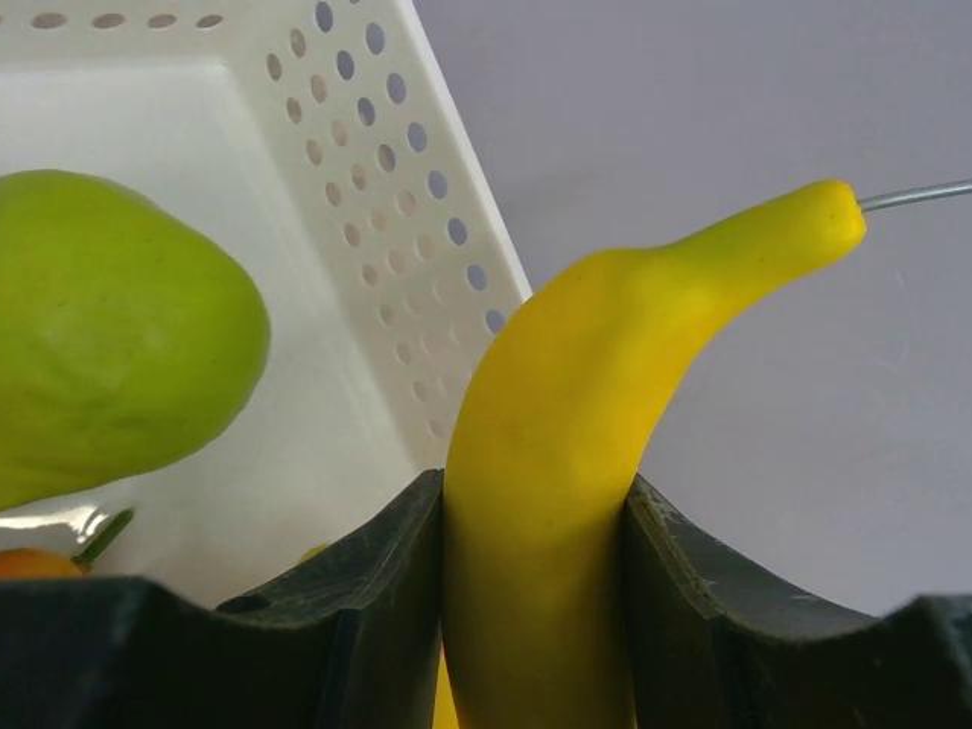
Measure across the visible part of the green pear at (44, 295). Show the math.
Physical size ≈ 6.7 cm
Edges: (12, 174), (94, 486)
Size in the image = sqrt((94 - 12)^2 + (486 - 174)^2) = 323 px
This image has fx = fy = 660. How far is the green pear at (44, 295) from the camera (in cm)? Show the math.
Distance from the camera = focal length * physical size / size in the image = 660 * 6.7 / 323 = 13.7 cm
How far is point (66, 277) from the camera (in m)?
0.13
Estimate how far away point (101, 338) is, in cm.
12.9
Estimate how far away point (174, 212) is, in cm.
20.7
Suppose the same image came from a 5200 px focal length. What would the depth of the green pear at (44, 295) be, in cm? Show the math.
Distance from the camera = focal length * physical size / size in the image = 5200 * 6.7 / 323 = 107.9 cm
